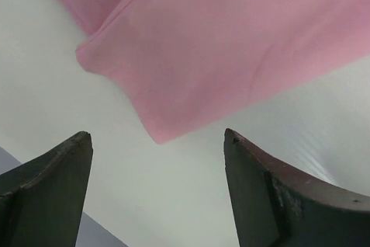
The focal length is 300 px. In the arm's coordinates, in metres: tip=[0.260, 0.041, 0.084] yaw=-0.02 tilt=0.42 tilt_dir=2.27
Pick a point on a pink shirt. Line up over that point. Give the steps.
Pink shirt: at (251, 30)
Spot straight below the gripper: (187, 75)
Gap right in the picture ~ 0.037 m
Gap up in the picture ~ 0.036 m
Picture right, in the arm's axes = (cos(yaw), sin(yaw)) = (cos(-0.02), sin(-0.02)) = (1.000, -0.020)
Picture up, in the arm's axes = (-sin(yaw), cos(yaw)) = (0.020, 1.000)
Move = gap right * picture right + gap up * picture up = 0.037 * (1.000, -0.020) + 0.036 * (0.020, 1.000) = (0.038, 0.035) m
Target = tip + move = (0.260, 0.041) + (0.038, 0.035) = (0.298, 0.076) m
Length of the move = sqrt(0.038**2 + 0.035**2) = 0.052 m
Lined up before moving (within 0.02 m)? 0.052 >= 0.02, so no
